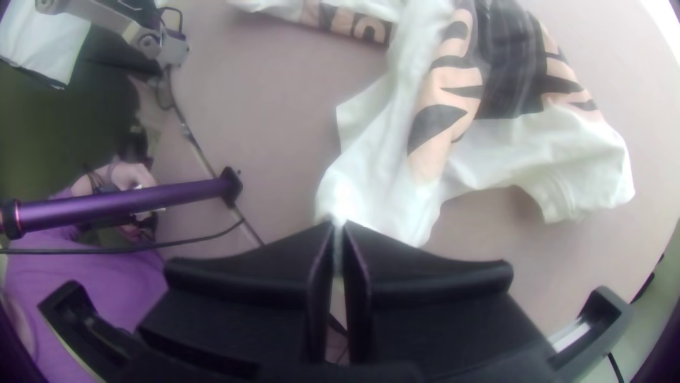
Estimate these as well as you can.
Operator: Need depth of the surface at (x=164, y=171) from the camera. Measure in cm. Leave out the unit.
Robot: 44.6
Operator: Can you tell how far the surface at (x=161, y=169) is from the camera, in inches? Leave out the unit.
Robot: 17.8
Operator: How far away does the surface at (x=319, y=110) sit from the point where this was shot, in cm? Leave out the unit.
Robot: 28.3
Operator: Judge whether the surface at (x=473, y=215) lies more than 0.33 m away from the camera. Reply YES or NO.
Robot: NO
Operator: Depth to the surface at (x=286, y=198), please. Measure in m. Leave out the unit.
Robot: 0.307
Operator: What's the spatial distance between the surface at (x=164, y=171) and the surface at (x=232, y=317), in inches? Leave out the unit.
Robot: 22.0
